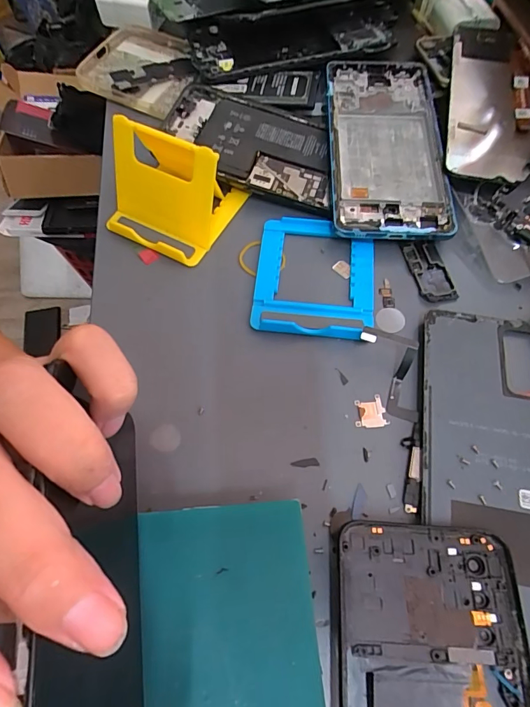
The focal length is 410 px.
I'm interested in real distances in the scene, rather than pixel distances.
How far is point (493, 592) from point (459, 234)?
0.20 m

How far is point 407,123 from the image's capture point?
291 mm

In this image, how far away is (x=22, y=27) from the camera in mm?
1712

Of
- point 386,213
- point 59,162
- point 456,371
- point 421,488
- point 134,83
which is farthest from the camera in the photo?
point 59,162

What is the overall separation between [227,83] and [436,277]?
0.695ft

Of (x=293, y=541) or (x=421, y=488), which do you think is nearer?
(x=293, y=541)

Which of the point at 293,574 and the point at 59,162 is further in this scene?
the point at 59,162

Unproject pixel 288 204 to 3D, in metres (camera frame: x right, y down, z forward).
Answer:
(0.016, -0.098, 0.272)

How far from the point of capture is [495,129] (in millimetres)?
277

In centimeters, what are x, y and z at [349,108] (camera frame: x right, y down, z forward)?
(6.0, -17.5, 29.5)

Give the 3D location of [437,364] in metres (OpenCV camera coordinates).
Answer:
(0.093, 0.006, 0.222)

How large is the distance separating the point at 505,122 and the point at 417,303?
0.15 metres

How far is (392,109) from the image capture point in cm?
29.7

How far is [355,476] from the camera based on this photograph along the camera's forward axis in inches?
8.05

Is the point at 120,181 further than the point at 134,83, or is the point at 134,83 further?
the point at 134,83

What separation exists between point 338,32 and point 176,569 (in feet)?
1.26

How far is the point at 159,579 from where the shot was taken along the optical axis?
6.71 inches

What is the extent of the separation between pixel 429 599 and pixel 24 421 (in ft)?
0.55

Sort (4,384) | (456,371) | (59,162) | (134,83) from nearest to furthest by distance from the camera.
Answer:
(4,384)
(456,371)
(134,83)
(59,162)

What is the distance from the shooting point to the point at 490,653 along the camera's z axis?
16.4cm

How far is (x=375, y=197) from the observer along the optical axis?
26.6cm

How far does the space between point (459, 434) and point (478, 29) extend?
31.6 cm

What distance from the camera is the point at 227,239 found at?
27.0cm
